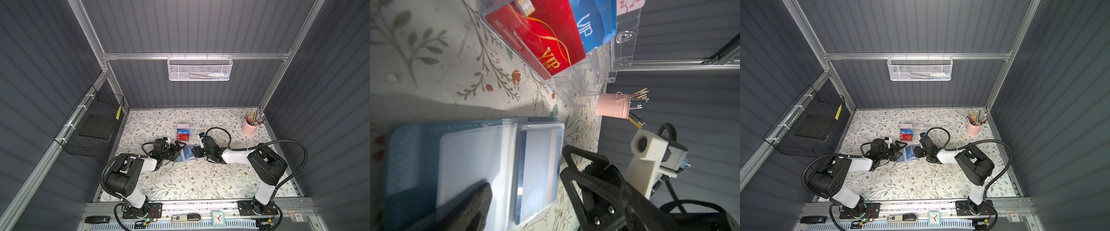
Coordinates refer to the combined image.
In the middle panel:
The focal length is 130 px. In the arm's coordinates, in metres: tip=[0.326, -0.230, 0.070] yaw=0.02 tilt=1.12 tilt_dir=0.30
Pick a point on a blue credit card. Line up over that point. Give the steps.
Blue credit card: pixel (538, 164)
Spot straight below the gripper: (510, 173)
Offset right in the image ≈ 0.027 m
Offset up in the image ≈ -0.004 m
Image right, in the arm's axes = (cos(yaw), sin(yaw)) = (cos(0.02), sin(0.02)) = (1.000, 0.020)
Image up, in the arm's axes = (-sin(yaw), cos(yaw)) = (-0.020, 1.000)
Move = offset right × image right + offset up × image up = 0.027 × (1.000, 0.020) + (-0.004) × (-0.020, 1.000) = (0.027, -0.003) m
Target = tip + move = (0.326, -0.230) + (0.027, -0.003) = (0.353, -0.233) m
Length of the move = √(0.027² + (-0.003)²) = 0.027 m
Lined up before the move (within 0.02 m)? 0.027 ≥ 0.02, so no
